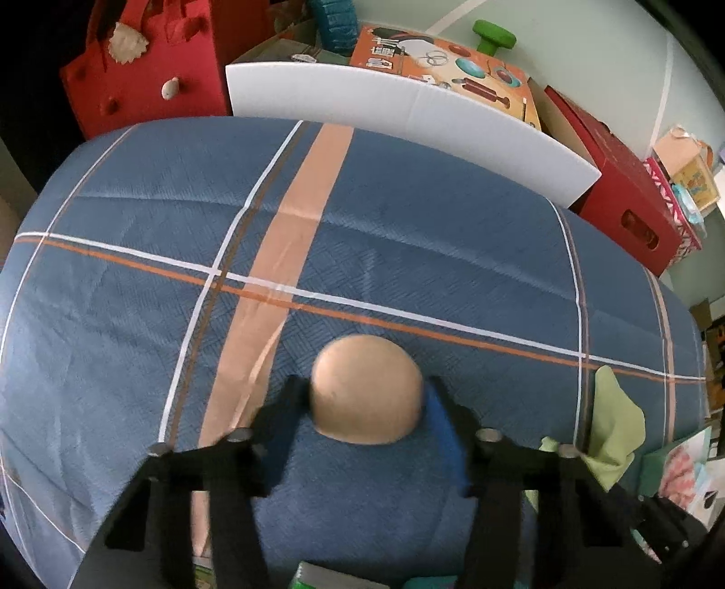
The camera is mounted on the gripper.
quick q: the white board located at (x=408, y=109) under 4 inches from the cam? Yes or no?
No.
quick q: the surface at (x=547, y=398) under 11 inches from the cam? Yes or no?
Yes.
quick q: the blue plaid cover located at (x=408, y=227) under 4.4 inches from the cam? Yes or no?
No.
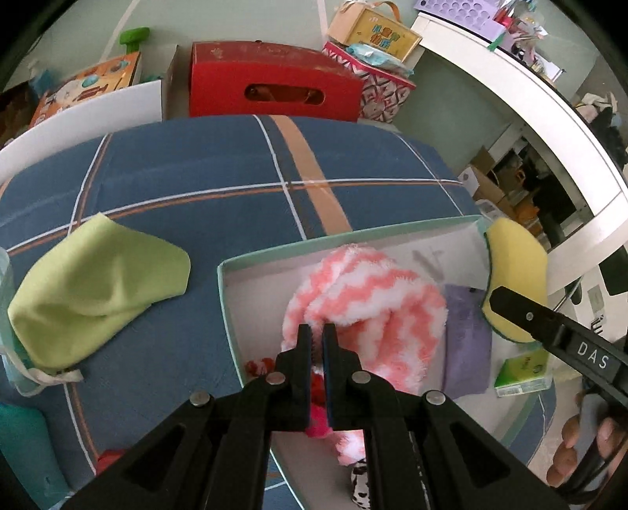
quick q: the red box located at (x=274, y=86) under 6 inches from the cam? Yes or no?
No.
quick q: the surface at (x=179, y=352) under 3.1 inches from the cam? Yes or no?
No.
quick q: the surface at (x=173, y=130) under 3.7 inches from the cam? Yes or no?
No.
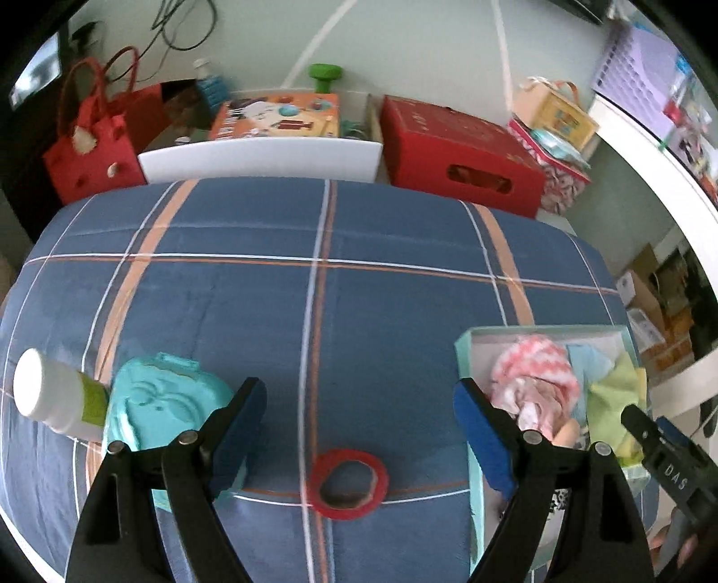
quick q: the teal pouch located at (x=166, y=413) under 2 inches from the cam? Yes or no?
No.
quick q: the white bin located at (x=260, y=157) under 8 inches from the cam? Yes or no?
No.
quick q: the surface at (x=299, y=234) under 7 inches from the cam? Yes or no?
No.
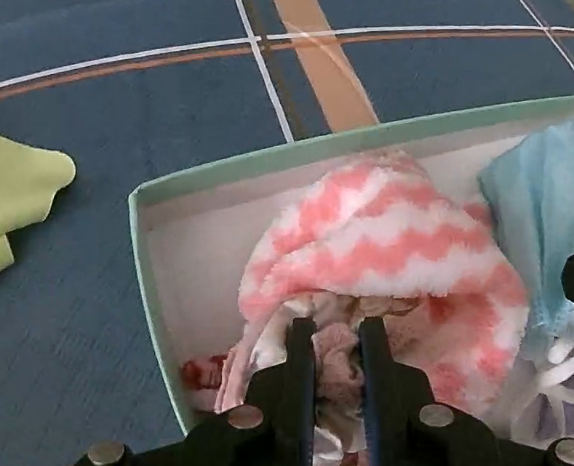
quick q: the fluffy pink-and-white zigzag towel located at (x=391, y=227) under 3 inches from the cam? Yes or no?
No.
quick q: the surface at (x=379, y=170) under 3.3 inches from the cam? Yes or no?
No.
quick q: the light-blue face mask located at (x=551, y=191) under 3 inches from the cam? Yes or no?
No.
